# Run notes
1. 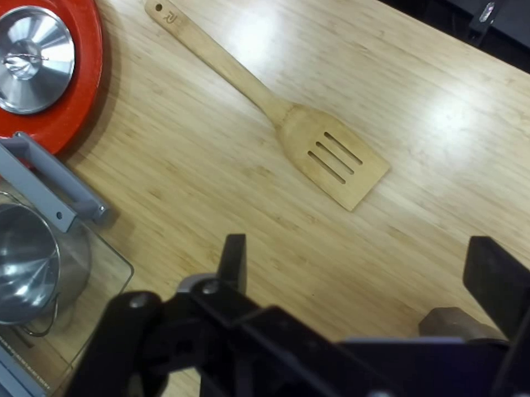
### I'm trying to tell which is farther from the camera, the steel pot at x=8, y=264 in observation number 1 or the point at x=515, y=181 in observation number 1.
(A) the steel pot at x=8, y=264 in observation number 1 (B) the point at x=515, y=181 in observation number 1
A

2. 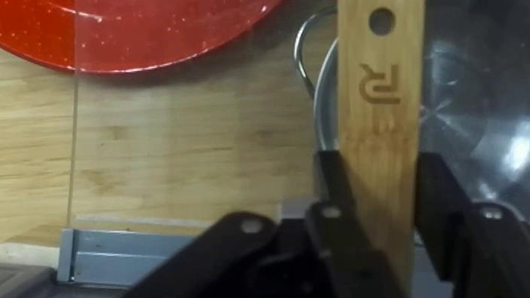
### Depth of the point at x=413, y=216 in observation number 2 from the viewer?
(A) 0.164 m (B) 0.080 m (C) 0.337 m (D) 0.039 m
A

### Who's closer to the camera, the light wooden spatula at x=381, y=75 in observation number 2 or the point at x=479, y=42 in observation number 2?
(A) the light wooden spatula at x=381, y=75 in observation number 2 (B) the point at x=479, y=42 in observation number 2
A

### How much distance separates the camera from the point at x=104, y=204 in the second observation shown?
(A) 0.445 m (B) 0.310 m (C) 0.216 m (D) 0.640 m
B

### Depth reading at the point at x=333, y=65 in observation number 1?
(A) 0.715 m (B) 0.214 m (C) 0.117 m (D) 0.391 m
D

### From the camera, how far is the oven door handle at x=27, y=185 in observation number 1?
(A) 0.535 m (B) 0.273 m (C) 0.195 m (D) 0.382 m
D

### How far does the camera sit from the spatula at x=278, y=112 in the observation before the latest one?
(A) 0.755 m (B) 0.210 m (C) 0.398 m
C

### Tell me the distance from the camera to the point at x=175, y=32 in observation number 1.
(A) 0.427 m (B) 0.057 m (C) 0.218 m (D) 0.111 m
A

